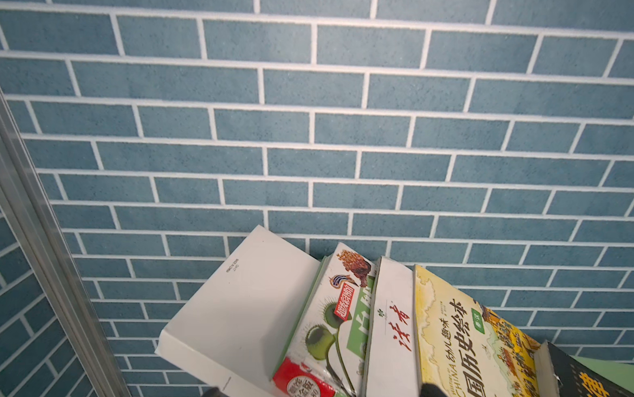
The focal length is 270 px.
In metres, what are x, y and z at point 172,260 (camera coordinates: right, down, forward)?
(-0.228, 0.093, 0.426)

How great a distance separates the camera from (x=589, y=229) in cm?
41.1

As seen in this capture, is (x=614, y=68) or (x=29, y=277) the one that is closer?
(x=614, y=68)

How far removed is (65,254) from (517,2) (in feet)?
2.181

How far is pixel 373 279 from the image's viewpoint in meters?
0.305

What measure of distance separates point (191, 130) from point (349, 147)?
8.03 inches

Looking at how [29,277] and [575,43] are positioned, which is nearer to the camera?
[575,43]

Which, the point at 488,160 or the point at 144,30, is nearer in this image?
the point at 144,30

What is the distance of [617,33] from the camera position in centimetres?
33.0

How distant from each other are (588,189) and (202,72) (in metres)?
0.543

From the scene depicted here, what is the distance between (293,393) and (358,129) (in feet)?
0.945

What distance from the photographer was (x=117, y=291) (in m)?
0.445

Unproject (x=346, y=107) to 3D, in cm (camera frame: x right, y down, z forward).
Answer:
(3.7, -10.2, 35.5)

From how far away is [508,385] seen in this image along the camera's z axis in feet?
0.816

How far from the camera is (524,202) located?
39.6 cm

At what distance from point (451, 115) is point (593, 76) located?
0.166 metres

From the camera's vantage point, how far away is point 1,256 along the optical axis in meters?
0.346

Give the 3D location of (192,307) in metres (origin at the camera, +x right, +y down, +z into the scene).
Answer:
(-0.096, 0.079, 0.203)

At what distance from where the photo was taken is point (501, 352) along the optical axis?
286 millimetres

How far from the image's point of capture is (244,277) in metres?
0.255

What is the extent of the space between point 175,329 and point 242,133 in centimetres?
24.4
